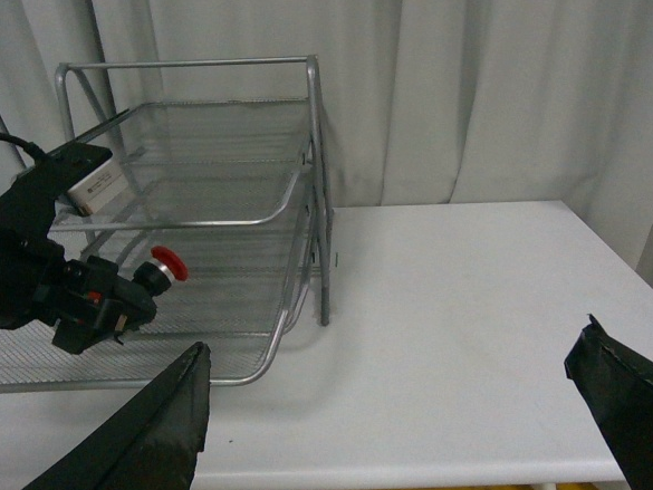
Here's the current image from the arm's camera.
Distance of the plain white counter at <460, 307> from the lens (cm)? Leave out the unit. -> 51.2
From this vantage point, how far off is the point at <265, 412> (cm)? Leave out the unit. -> 40.0
distance the plain white counter at <460, 307> and the point at <265, 412>
Use cm. Leave out the unit. -> 25.1
Calculate the distance from the point at <545, 69> to the point at <464, 420>. Use cm. Leave out the unit. -> 48.1
closest to cam between the point at <316, 182> and the point at <464, 420>? -> point at <464, 420>
Is the point at <73, 270> nearer the camera than the point at <289, 49> is? -> yep
